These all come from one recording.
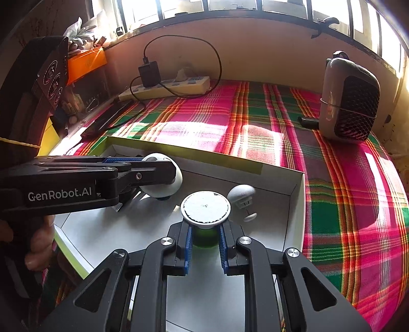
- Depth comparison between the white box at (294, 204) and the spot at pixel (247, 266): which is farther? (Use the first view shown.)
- The white box at (294, 204) sits farther back.
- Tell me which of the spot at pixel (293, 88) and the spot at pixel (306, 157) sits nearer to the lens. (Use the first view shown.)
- The spot at pixel (306, 157) is closest.
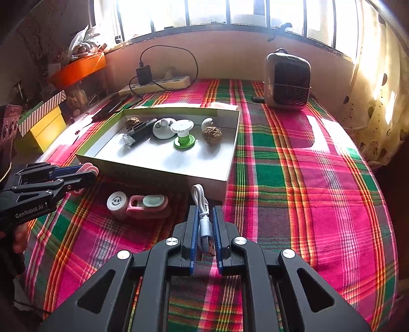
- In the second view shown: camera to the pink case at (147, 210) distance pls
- About 14.7 cm.
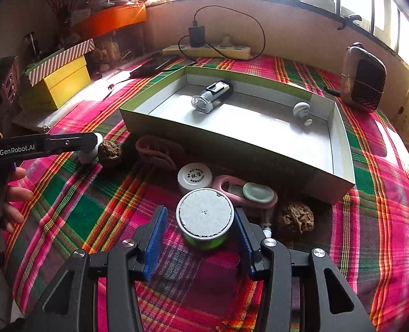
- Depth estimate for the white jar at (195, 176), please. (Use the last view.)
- Somewhere near 13.0 cm.
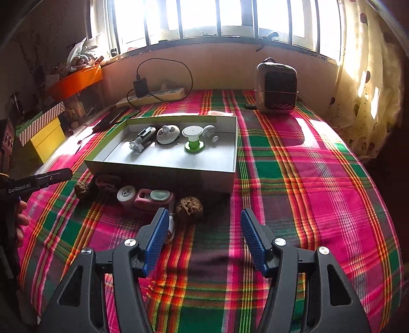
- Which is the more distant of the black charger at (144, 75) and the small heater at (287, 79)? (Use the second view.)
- The black charger is more distant.
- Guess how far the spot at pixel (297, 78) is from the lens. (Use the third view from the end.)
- About 24.9 cm from the camera.
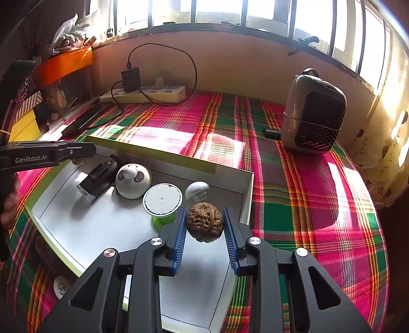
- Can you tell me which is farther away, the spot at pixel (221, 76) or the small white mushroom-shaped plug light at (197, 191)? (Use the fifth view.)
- The spot at pixel (221, 76) is deeper.
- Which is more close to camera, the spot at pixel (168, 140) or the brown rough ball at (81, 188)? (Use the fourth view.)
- Closer: the brown rough ball at (81, 188)
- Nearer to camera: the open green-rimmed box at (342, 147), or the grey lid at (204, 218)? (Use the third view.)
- The grey lid, it seems.
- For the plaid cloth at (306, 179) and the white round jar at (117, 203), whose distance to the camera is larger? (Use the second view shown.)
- The plaid cloth is farther.
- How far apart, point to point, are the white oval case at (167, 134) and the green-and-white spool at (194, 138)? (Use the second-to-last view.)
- 5.8 cm or so.
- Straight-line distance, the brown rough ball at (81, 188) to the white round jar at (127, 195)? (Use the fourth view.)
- Roughly 9.0 cm.
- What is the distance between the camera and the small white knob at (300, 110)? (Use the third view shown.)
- Around 18.7 cm.
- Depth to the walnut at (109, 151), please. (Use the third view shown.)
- Maybe 14.5 cm.
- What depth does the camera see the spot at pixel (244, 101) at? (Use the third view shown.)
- The depth is 22.7 cm.
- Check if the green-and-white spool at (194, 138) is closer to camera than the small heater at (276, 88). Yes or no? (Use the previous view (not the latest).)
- Yes.
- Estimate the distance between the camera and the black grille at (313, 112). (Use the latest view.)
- It's roughly 18.1 cm from the lens.
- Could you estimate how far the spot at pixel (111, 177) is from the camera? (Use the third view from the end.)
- 15.6 cm, roughly.
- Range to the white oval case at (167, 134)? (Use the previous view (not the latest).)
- It's about 27.3 cm away.
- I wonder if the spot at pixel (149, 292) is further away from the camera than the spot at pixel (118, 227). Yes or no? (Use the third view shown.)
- No.
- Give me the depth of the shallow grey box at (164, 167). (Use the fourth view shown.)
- Close to 18.0 cm.
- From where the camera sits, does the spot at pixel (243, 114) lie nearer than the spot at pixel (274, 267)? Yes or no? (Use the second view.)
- No.
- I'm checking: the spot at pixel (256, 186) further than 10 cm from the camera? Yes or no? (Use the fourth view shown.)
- Yes.
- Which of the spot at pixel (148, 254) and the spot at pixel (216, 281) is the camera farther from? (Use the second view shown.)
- The spot at pixel (216, 281) is farther.
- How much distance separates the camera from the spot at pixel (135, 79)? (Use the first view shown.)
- 45.0 cm.
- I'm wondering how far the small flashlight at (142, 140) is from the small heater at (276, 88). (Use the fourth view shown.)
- Best guess: 31.9 cm.
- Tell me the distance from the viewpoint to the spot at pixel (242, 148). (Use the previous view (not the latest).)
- Maybe 25.8 cm.
